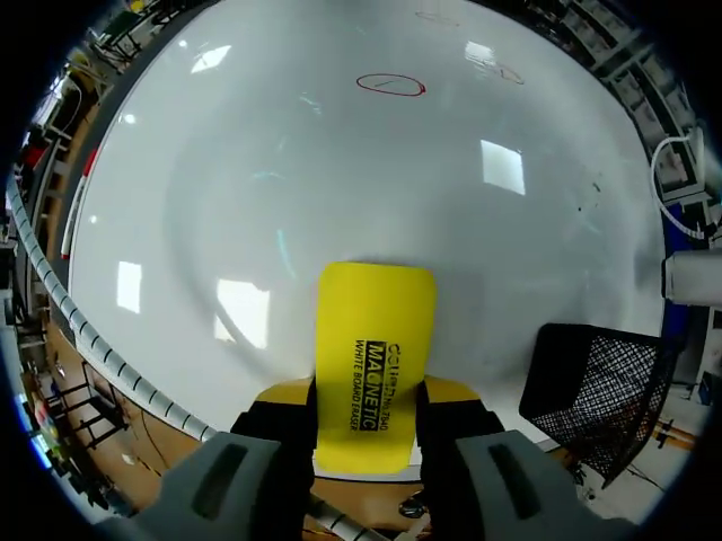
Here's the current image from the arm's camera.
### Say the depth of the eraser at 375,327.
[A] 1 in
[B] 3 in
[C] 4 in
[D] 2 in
[C] 4 in

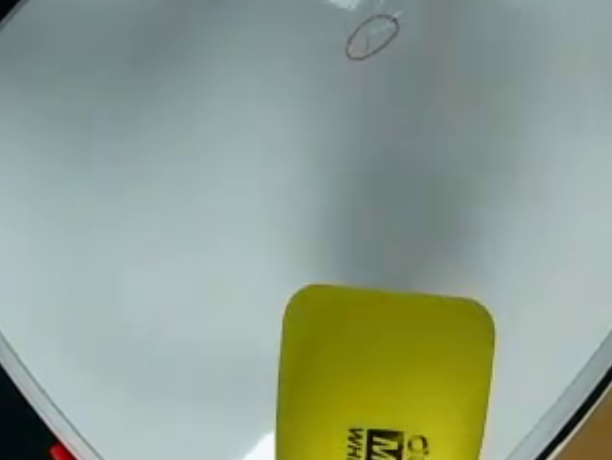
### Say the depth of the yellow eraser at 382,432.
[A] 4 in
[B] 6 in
[A] 4 in

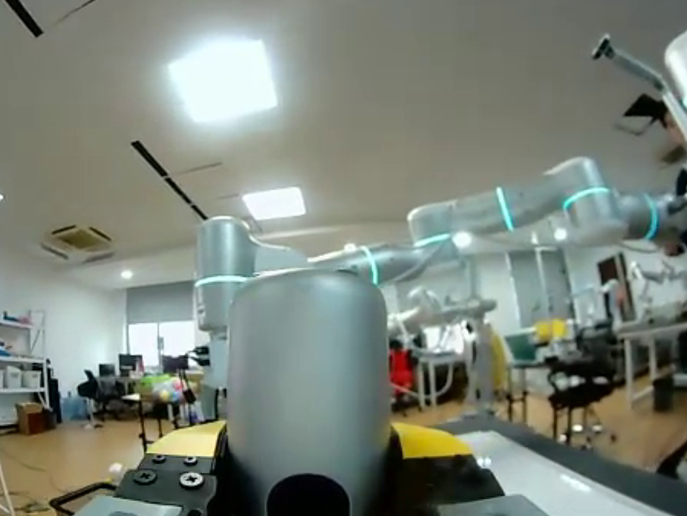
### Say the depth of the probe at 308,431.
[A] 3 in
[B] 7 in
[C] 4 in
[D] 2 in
[A] 3 in

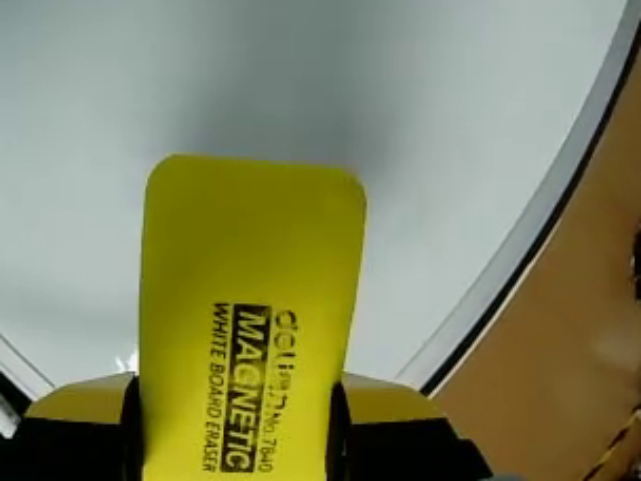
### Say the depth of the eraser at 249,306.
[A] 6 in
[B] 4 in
[B] 4 in

